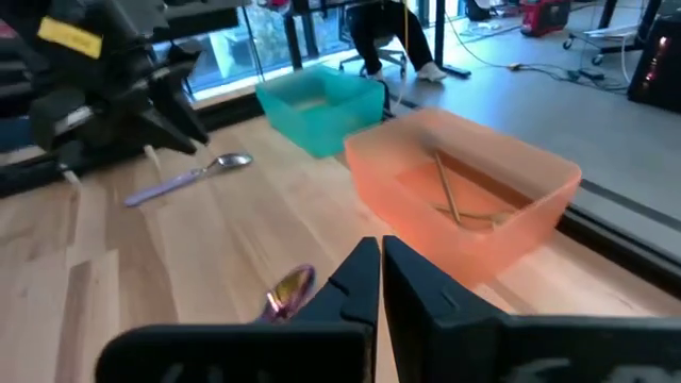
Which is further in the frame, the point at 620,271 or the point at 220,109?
the point at 220,109

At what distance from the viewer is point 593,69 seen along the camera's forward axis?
8.910 ft

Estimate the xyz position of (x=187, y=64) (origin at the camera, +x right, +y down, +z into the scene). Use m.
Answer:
(-0.168, -0.135, 0.362)

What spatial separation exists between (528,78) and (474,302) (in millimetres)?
3240

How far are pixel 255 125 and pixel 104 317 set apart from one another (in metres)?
0.36

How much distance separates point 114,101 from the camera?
29.0 cm

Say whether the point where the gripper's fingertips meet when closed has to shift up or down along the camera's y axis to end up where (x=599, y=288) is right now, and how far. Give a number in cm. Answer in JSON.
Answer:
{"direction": "down", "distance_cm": 5.5}

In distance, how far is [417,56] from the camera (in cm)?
298.9

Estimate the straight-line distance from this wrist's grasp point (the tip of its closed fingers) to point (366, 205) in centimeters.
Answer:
26.4

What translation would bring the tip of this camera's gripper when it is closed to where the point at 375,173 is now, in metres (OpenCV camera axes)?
(0.015, -0.035, 0.203)

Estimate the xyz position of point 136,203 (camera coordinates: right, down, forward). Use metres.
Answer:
(-0.260, 0.014, 0.424)

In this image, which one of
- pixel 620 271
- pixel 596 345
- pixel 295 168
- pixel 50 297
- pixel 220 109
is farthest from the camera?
pixel 220 109

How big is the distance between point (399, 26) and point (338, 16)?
0.86 meters

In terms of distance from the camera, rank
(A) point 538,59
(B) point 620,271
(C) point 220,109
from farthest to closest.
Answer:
1. (A) point 538,59
2. (C) point 220,109
3. (B) point 620,271

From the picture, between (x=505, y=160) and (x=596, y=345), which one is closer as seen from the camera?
(x=596, y=345)

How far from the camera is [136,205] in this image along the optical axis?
1.386ft

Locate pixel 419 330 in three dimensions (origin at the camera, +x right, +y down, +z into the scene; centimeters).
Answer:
(1.4, 2.6, 6.5)

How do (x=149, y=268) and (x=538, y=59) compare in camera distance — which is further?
(x=538, y=59)

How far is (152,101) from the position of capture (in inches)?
13.42

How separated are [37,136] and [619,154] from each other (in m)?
2.31

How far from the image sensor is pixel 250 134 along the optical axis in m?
0.55

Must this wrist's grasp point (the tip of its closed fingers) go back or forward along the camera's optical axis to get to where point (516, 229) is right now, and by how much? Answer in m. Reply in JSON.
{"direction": "forward", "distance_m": 0.140}

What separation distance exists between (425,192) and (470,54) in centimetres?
352.4

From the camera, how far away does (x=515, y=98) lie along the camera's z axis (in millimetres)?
2526

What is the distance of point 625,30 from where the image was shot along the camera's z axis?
113.43 inches

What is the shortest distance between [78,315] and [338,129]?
1.080 ft

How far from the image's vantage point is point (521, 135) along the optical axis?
6.929 feet
